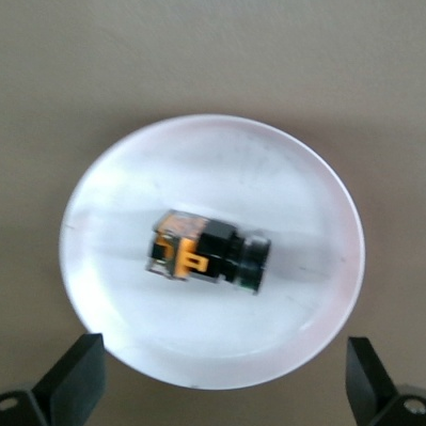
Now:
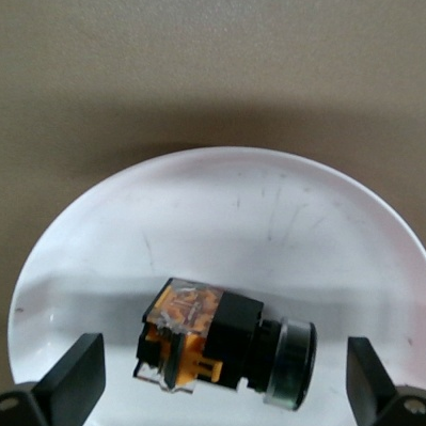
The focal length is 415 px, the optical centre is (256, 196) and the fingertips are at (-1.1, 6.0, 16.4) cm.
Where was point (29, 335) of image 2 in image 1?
[76, 248]
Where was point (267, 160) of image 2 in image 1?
[239, 126]
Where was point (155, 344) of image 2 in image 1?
[162, 247]
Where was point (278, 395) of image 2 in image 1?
[243, 285]
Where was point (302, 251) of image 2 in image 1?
[264, 192]
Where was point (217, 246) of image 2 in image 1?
[204, 186]
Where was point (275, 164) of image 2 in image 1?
[245, 129]
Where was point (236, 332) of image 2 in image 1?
[217, 238]
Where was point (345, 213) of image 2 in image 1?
[294, 165]
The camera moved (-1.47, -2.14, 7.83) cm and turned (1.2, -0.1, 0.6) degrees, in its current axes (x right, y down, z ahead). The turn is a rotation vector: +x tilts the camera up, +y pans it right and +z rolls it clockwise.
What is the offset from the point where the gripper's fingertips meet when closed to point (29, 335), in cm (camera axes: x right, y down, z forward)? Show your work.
Match in image 1: (76, 248)
Lens distortion: small
Corrected for the turn = (76, 248) rotated by (-1.2, 0.1, -0.6) degrees = (77, 259)
Shift in y = 259 − 335 = -76 px
Pixels from centre = 259 − 196 = 63 px
Depth = (focal length × move down − pixels from centre × move ahead) / shift = (415 × (-2.14) − 63 × 7.83) / (-76) = (-888.1 − 493.29) / (-76) = -1381.39 / (-76) = 18.2 cm
Right of the camera ≈ -10.1 cm
Down from the camera ≈ 6.2 cm
From the fingertips = (right, down, depth) − fingertips = (-10.1, 6.2, 18.2) − (-1.1, 6.0, 16.4) = (-9.0, 0.2, 1.8) cm
Between the fingers? no
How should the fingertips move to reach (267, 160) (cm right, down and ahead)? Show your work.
Match in image 1: (239, 126)
Lens distortion: small
Corrected for the turn = (239, 126) rotated by (-1.2, 0.1, -0.6) degrees = (239, 135)
Shift in x = 239 − 267 = -28 px
Pixels from centre = 239 − 256 = -17 px
Depth = (focal length × move right − pixels from centre × move ahead) / shift = (415 × (-1.47) − (-17) × 7.83) / (-28) = (-610.05 − (-133.11)) / (-28) = -476.94 / (-28) = 17.0 cm
Right of the camera = (x − centre x) × depth / focal length = (267 − 256) × 17.0 / 415 = 0.5 cm
Down from the camera = (y − centre y) × depth / focal length = (160 − 196) × 17.0 / 415 = -1.5 cm
From the fingertips = (right, down, depth) − fingertips = (0.5, -1.5, 17.0) − (-1.1, 6.0, 16.4) = (1.6, -7.5, 0.6) cm
Between the fingers? no
